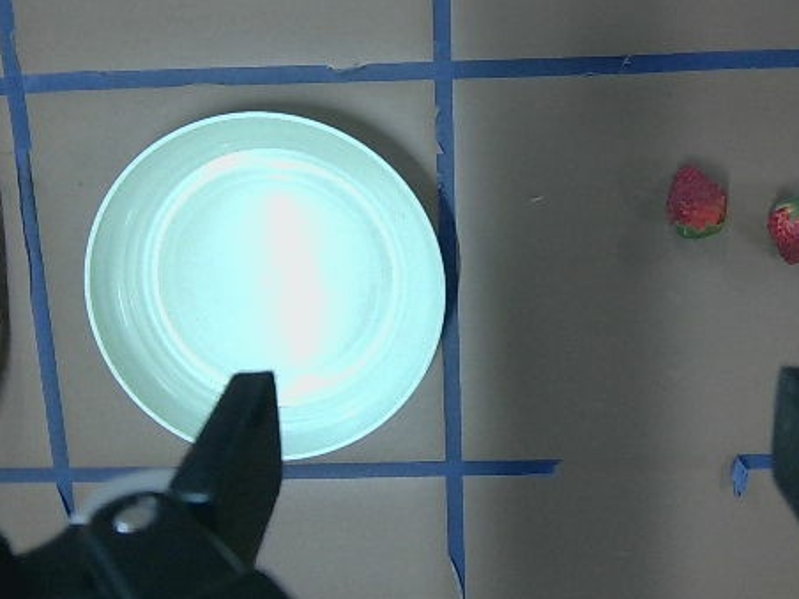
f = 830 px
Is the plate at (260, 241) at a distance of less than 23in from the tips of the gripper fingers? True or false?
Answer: true
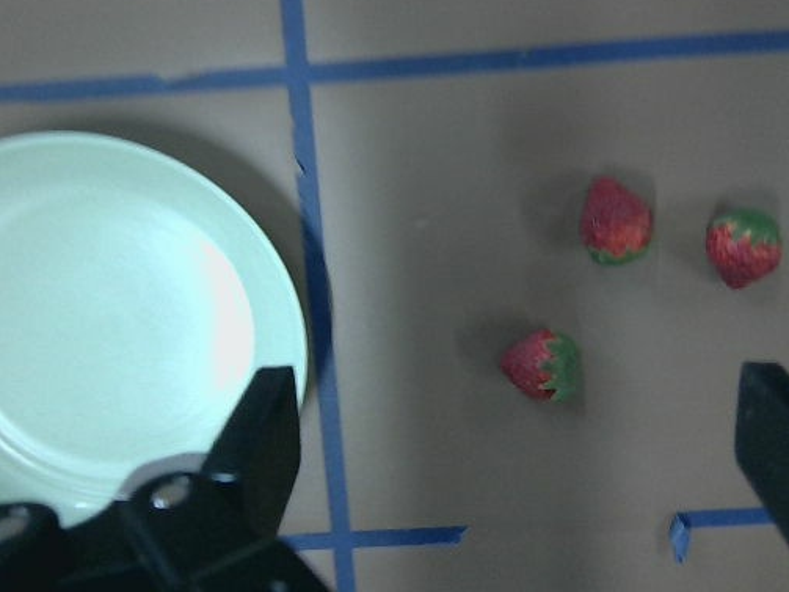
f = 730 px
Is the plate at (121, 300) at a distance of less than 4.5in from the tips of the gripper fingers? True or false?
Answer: false
